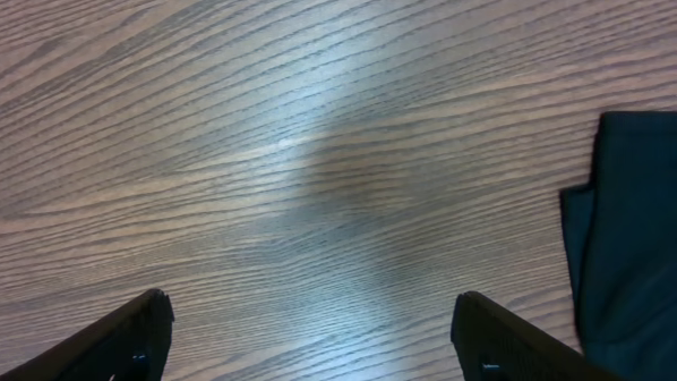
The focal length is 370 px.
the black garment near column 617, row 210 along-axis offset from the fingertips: 16 centimeters.
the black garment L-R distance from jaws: Right 22 centimeters.
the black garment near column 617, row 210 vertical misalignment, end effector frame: Down 6 centimeters.
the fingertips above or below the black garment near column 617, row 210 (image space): Below.
